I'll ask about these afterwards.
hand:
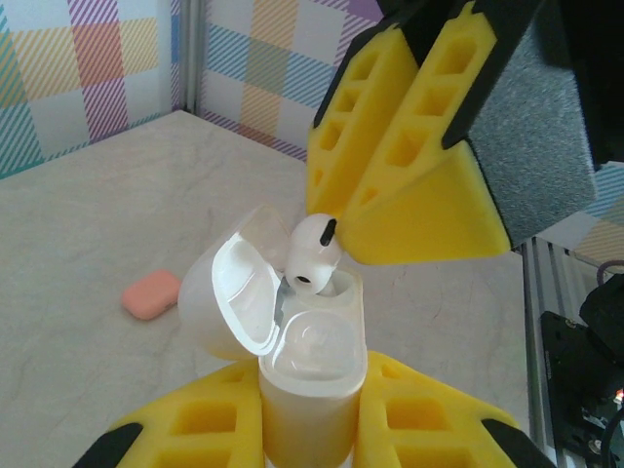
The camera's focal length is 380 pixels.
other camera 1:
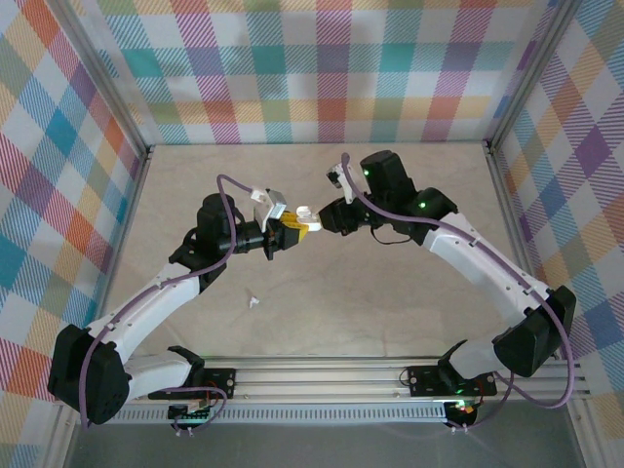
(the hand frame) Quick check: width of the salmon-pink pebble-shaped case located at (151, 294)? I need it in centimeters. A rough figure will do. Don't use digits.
Six centimetres
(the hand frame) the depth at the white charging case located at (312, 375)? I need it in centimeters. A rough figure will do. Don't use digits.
Seven centimetres
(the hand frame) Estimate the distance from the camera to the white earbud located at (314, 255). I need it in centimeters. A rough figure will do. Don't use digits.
Ten centimetres
